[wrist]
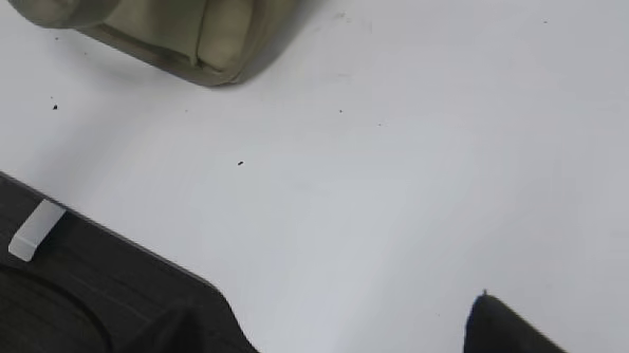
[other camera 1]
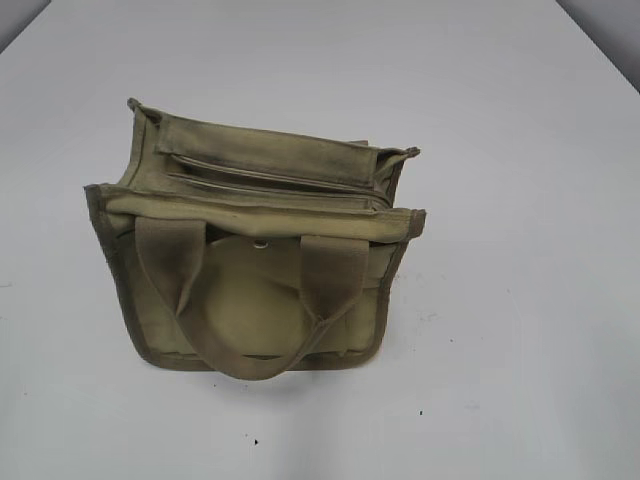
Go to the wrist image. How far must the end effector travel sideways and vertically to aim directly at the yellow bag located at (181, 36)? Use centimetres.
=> Left 9.6 cm, up 5.0 cm.
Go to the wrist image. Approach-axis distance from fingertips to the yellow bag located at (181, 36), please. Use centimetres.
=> 26.9 cm.
